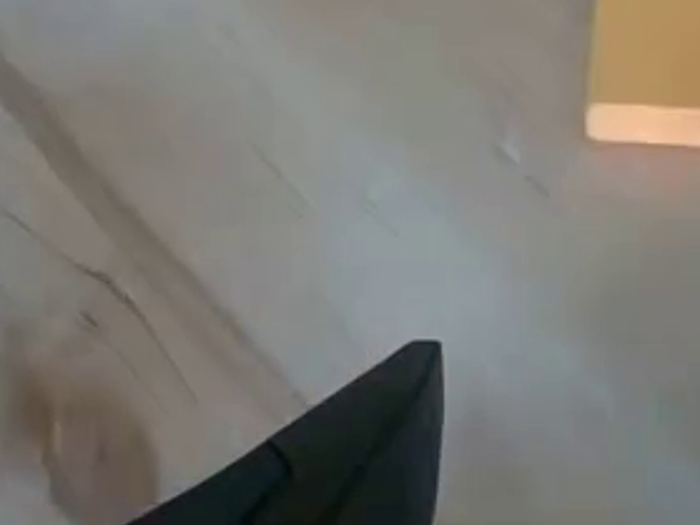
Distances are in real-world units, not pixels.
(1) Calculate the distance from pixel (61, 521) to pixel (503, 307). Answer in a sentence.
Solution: Measured in 3D, the distance from pixel (61, 521) to pixel (503, 307) is 0.074 m.
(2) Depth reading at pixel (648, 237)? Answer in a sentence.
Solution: In camera coordinates, pixel (648, 237) has a depth of 0.125 m.
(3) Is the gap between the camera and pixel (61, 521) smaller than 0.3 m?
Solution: yes
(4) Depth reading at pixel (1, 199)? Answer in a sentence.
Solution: By my estimate, pixel (1, 199) is 0.155 m from the camera.
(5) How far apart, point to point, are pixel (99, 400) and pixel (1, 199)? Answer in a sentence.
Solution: The direct distance between pixel (99, 400) and pixel (1, 199) works out to 0.041 m.
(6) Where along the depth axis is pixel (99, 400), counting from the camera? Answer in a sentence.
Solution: The estimated depth of pixel (99, 400) from the camera is 0.140 m.
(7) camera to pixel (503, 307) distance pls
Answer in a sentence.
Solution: Pixel (503, 307) lies at roughly 0.128 m from the camera.
